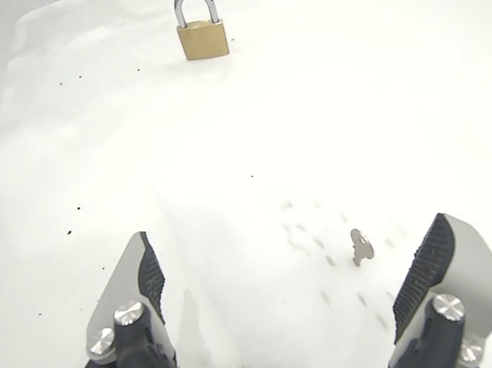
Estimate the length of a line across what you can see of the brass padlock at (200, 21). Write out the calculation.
Real size ~ 4.2 cm
Edge pixels: (177, 27), (219, 18)
Size in pixels = sqrt((219 - 177)**2 + (27 - 18)**2) = 43 px
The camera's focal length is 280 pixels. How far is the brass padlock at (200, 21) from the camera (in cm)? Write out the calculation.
Depth = focal length * real size / size in pixels = 280 * 4.2 / 43 = 27.3 cm
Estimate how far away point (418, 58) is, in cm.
26.6
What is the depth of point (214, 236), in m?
0.20
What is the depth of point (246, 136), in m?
0.23
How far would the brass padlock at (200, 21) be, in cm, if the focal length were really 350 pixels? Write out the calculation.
Depth = focal length * real size / size in pixels = 350 * 4.2 / 43 = 34.2 cm
